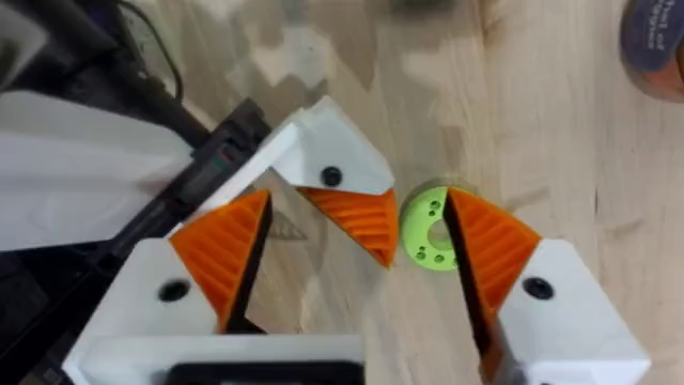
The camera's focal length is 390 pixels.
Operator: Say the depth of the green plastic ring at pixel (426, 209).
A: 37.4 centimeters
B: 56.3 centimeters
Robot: A
